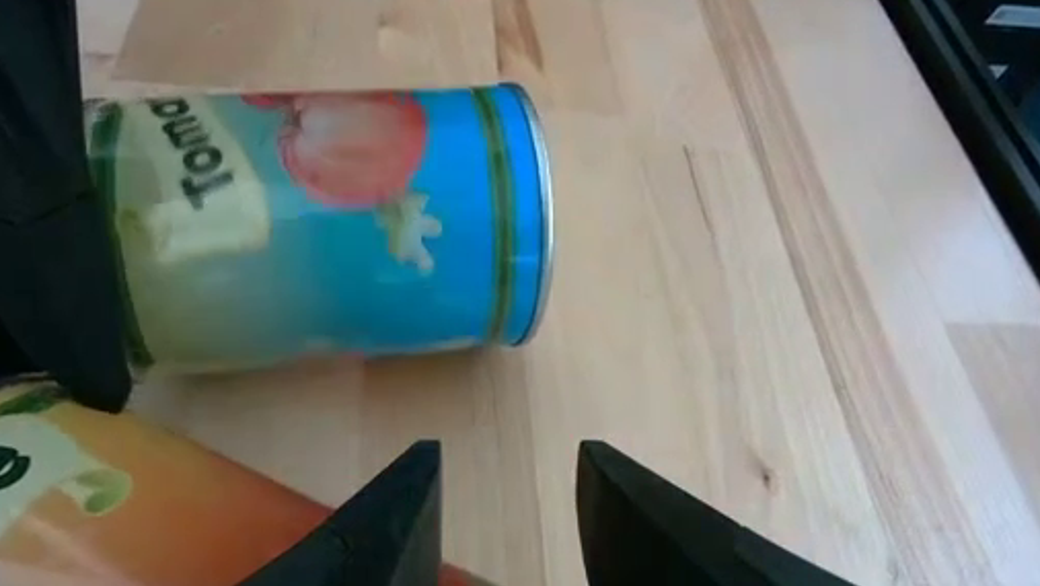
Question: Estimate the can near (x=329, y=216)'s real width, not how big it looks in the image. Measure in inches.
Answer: I'd say 2.0 in.

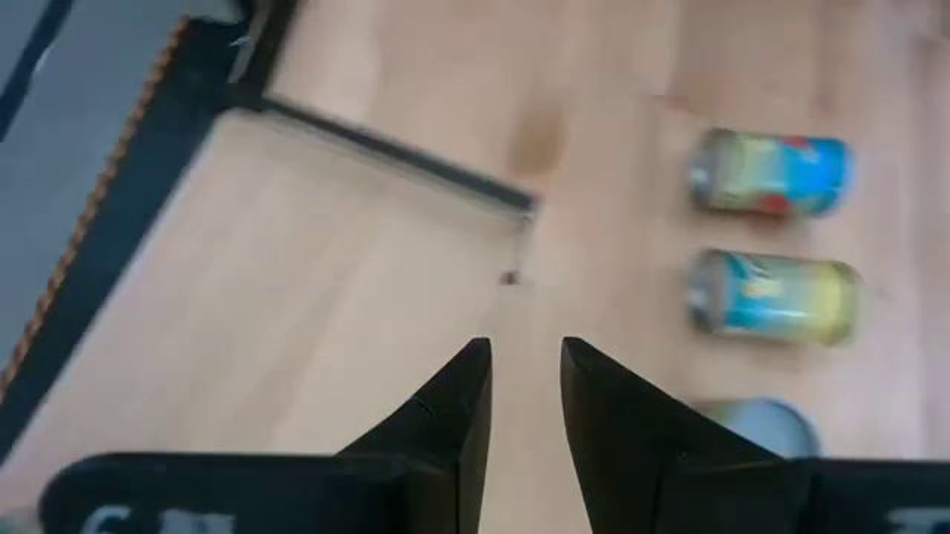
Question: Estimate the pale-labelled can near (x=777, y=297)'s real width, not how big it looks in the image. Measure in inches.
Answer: I'd say 2.4 in.

